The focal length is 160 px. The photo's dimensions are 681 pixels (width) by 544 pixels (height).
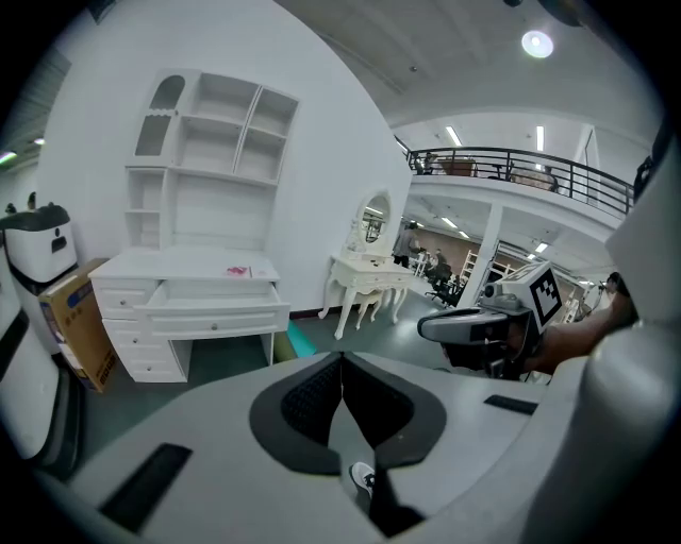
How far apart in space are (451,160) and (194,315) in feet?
17.072

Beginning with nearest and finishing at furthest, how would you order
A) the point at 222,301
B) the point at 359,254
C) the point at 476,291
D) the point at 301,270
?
the point at 222,301 → the point at 301,270 → the point at 359,254 → the point at 476,291

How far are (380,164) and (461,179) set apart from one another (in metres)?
2.763

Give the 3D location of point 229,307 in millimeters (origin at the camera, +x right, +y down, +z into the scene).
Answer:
(-400, 126, 515)

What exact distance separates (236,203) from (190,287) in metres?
0.717

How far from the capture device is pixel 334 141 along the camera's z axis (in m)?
1.238

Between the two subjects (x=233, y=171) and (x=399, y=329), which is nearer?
(x=233, y=171)

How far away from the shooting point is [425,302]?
10.929 feet

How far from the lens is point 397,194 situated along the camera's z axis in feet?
6.366

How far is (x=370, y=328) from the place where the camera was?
1909 mm

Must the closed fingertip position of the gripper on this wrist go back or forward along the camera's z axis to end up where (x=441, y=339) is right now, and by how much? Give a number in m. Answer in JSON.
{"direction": "forward", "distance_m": 0.053}

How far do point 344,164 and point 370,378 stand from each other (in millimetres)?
1721

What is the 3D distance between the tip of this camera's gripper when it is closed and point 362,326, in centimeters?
192.4

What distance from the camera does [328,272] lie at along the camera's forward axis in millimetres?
1778

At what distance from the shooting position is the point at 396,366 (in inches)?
3.13

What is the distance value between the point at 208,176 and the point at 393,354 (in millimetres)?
2270

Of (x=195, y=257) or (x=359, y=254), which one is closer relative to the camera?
(x=195, y=257)

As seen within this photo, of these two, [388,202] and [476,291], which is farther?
[476,291]

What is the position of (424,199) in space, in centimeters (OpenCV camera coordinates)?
(269.0, -235.0, 449.8)

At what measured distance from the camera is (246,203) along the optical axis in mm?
1077

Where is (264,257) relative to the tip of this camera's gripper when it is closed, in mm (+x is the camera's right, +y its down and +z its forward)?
(-543, -164, 980)

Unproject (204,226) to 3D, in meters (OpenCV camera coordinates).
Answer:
(-0.990, -0.343, 0.962)

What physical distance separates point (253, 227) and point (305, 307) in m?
1.014

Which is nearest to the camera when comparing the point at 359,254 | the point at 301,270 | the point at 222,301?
the point at 222,301

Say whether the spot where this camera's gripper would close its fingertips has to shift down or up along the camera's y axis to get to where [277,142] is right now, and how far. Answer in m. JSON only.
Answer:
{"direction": "up", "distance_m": 0.980}

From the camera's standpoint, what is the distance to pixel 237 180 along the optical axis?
91.1 cm

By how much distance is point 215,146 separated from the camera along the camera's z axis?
78.0 centimetres
